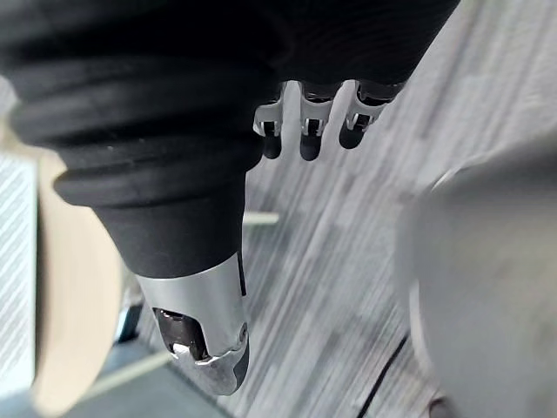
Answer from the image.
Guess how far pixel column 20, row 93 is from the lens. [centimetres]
4.2 cm.
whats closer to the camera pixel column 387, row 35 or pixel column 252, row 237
The nearer one is pixel column 387, row 35.
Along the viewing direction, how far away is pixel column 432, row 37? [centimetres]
Depth: 6.8 cm.
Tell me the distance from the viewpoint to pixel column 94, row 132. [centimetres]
About 4.3 cm.
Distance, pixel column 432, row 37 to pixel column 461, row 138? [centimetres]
57.8 cm or so.
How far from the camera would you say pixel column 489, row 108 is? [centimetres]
Maybe 50.6 cm.
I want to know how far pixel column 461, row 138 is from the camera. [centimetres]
Roughly 52.4 cm.
